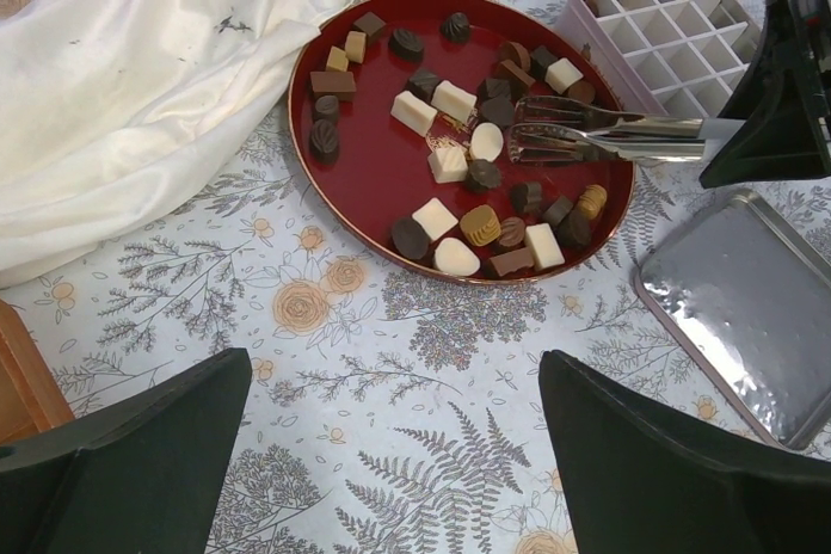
To look directly at the silver metal tray at x=781, y=333, should a person facing the camera head-on turn left or right?
A: right
B: left
Answer: B
If a hook dragged the silver metal tray at x=781, y=333 horizontally until it reached the nearer side edge of the picture, would it move right or left?
A: right
B: left
Answer: A
